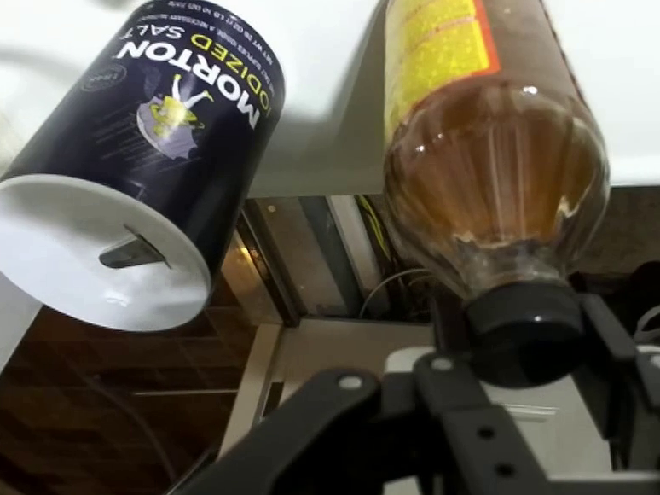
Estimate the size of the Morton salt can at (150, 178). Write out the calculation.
Actual span ≈ 15.0 cm
Endpoints: (51, 306), (261, 37)
Span in the image = sqrt((261 - 51)^2 + (306 - 37)^2) = 341 px
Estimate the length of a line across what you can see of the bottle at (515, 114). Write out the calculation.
Actual span ≈ 5.7 cm
Endpoints: (387, 137), (585, 103)
Span in the image = sqrt((585 - 387)^2 + (137 - 103)^2) = 201 px
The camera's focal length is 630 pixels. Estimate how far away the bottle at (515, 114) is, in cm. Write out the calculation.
Distance from the camera = focal length * actual span / span in the image = 630 * 5.7 / 201 = 17.9 cm
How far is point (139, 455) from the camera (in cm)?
239.4
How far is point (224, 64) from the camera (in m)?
0.270
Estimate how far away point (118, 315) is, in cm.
25.4
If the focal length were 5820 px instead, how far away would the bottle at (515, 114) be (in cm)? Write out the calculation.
Distance from the camera = focal length * actual span / span in the image = 5820 * 5.7 / 201 = 165.0 cm
